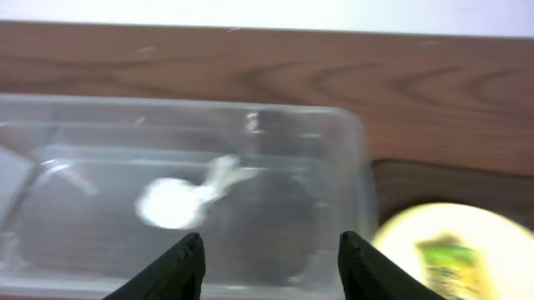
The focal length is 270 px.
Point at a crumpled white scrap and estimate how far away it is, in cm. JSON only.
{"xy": [171, 202], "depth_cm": 25.5}
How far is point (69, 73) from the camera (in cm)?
35.2
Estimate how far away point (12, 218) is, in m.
0.26
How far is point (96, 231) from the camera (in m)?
0.26
